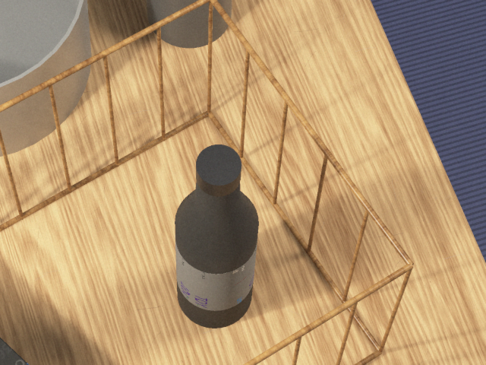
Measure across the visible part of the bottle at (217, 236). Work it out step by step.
Actual size ~ 5.8 cm
Edges: (175, 236), (257, 236)
Size in pixels = 257 - 175 = 82 px
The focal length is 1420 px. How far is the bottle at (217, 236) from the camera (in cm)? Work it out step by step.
Distance from the camera = focal length * actual size / size in pixels = 1420 * 5.8 / 82 = 100.4 cm
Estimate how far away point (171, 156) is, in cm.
118.8
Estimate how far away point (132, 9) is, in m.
1.249
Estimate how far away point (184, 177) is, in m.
1.179
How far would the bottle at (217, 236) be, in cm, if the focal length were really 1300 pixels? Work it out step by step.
Distance from the camera = focal length * actual size / size in pixels = 1300 * 5.8 / 82 = 92.0 cm
